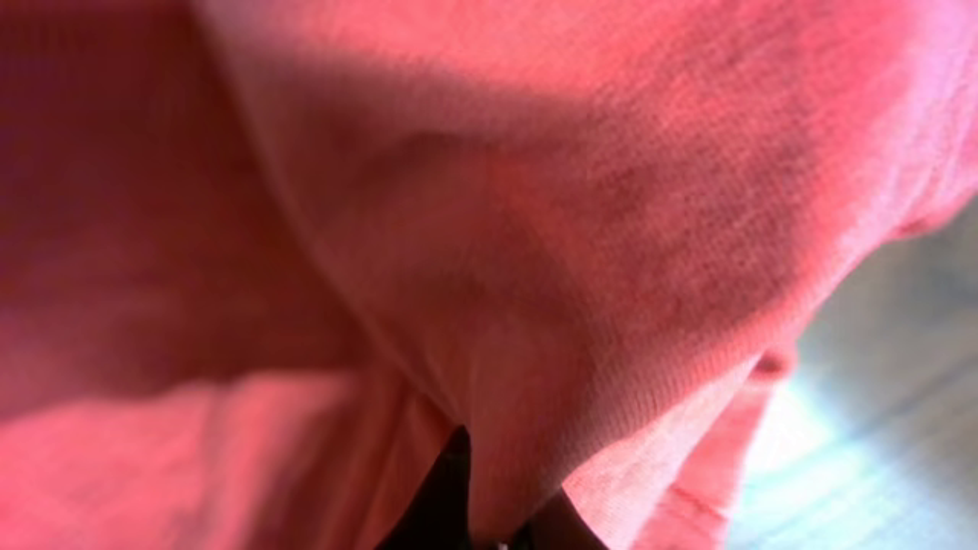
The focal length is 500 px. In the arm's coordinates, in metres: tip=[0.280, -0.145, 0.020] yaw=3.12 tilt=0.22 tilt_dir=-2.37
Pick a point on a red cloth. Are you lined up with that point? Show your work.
Red cloth: at (391, 220)
Spot straight below the gripper: (480, 415)
Offset right in the image ~ -0.017 m
Offset up in the image ~ 0.041 m
Image right, in the arm's axes = (cos(yaw), sin(yaw)) = (cos(3.12), sin(3.12)) = (-1.000, 0.022)
Image up, in the arm's axes = (-sin(yaw), cos(yaw)) = (-0.022, -1.000)
Move = offset right * image right + offset up * image up = -0.017 * (-1.000, 0.022) + 0.041 * (-0.022, -1.000) = (0.016, -0.041) m
Target = tip + move = (0.280, -0.145) + (0.016, -0.041) = (0.296, -0.186) m
Length of the move = sqrt(0.016**2 + (-0.041)**2) = 0.044 m
Lined up (within 0.02 m)? 0.044 >= 0.02, so no
